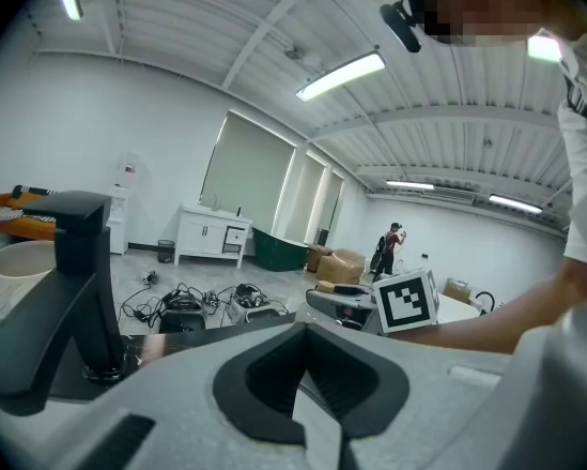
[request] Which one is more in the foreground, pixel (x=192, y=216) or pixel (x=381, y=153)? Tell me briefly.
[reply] Measured from the camera, the closer of pixel (x=192, y=216) and pixel (x=381, y=153) is pixel (x=192, y=216).
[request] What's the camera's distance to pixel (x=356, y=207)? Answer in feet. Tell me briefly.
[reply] From where the picture was taken, pixel (x=356, y=207) is about 16.1 feet away.
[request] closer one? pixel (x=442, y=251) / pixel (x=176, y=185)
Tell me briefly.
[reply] Between pixel (x=176, y=185) and pixel (x=442, y=251), the nearer to the camera turns out to be pixel (x=176, y=185).
